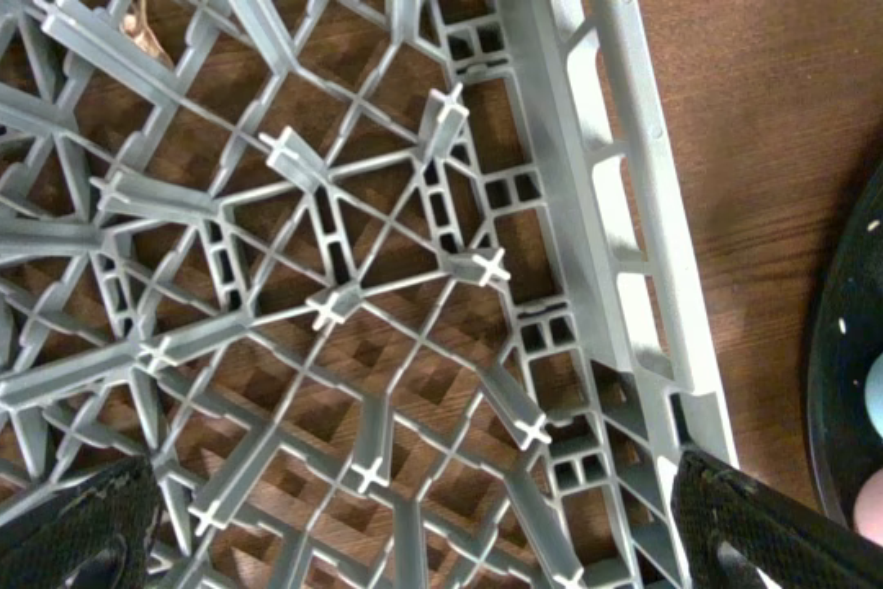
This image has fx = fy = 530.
the round black tray seen at (882, 293) lateral side relative to the gripper: Right
forward gap from fingertips along the gripper's pointing direction to the round black tray seen at (882, 293): 6.5 in
